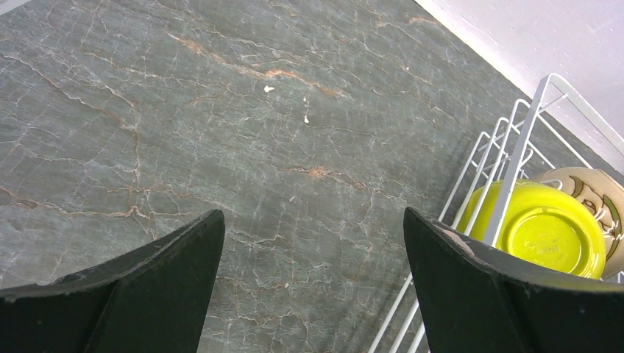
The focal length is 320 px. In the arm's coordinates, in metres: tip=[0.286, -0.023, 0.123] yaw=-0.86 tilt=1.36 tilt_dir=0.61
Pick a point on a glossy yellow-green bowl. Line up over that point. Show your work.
Glossy yellow-green bowl: pixel (551, 233)
Going straight down, the gripper lands at: (252, 262)
Offset right in the image ≈ 0.197 m
Offset up in the image ≈ 0.015 m
Image right, in the arm's axes = (cos(yaw), sin(yaw)) = (cos(-0.86), sin(-0.86)) = (0.652, -0.758)
Image up, in the arm's axes = (-sin(yaw), cos(yaw)) = (0.758, 0.652)
Move = offset right * image right + offset up * image up = 0.197 * (0.652, -0.758) + 0.015 * (0.758, 0.652) = (0.140, -0.140) m
Target = tip + move = (0.286, -0.023) + (0.140, -0.140) = (0.426, -0.163) m
Length of the move = sqrt(0.140^2 + (-0.140)^2) = 0.198 m
Lined up before moving (within 0.02 m)? 0.198 >= 0.02, so no
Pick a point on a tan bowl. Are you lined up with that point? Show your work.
Tan bowl: pixel (590, 185)
Going straight down, the gripper lands at: (252, 262)
Offset right in the image ≈ 0.278 m
Offset up in the image ≈ 0.068 m
Image right, in the arm's axes = (cos(yaw), sin(yaw)) = (cos(-0.86), sin(-0.86)) = (0.652, -0.758)
Image up, in the arm's axes = (-sin(yaw), cos(yaw)) = (0.758, 0.652)
Move = offset right * image right + offset up * image up = 0.278 * (0.652, -0.758) + 0.068 * (0.758, 0.652) = (0.233, -0.166) m
Target = tip + move = (0.286, -0.023) + (0.233, -0.166) = (0.519, -0.189) m
Length of the move = sqrt(0.233^2 + (-0.166)^2) = 0.286 m
Lined up (within 0.02 m)? 0.286 >= 0.02, so no
